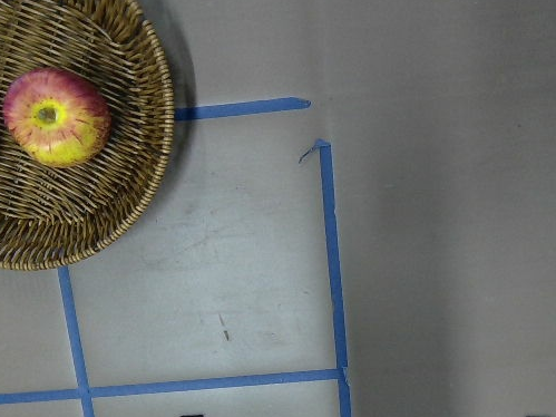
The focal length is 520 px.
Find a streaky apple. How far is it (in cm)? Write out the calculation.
Location: (56, 113)
Edges: (24, 149), (90, 82)
Apparent size = √((90 − 24)² + (149 − 82)²) = 94 px
Physical size ≈ 6.6 cm
Depth = focal length × physical size ÷ apparent size = 520 × 6.6 ÷ 94 = 36.5 cm
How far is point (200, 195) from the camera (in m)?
0.442
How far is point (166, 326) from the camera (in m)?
0.468
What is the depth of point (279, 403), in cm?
48.2
